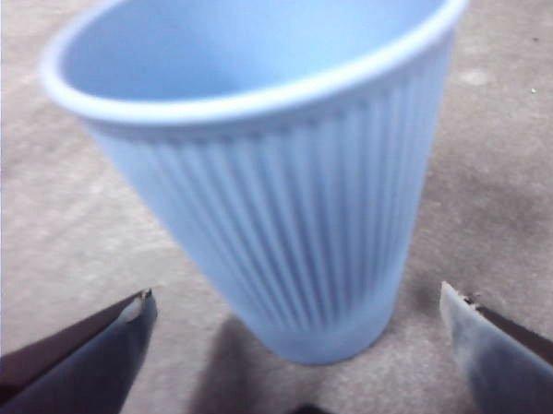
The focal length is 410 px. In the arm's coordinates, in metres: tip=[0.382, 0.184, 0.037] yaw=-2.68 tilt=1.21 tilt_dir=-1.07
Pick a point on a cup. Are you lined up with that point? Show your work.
Cup: at (269, 176)
Going straight down, the gripper lands at: (309, 339)
Gap right in the image ≈ 0.002 m
Gap up in the image ≈ -0.027 m, ignoring height (the point only appears above the landing spot because of the viewpoint)
Image right, in the arm's axes = (cos(yaw), sin(yaw)) = (cos(-2.68), sin(-2.68)) = (-0.895, -0.445)
Image up, in the arm's axes = (-sin(yaw), cos(yaw)) = (0.445, -0.895)
Move = gap right × image right + gap up × image up = 0.002 × (-0.895, -0.445) + (-0.027) × (0.445, -0.895) = (-0.014, 0.023) m
Goal = tip + move = (0.382, 0.184) + (-0.014, 0.023) = (0.368, 0.207) m
Distance to move = √((-0.014)² + 0.023²) = 0.027 m
Lined up (within 0.02 m)? 0.027 ≥ 0.02, so no
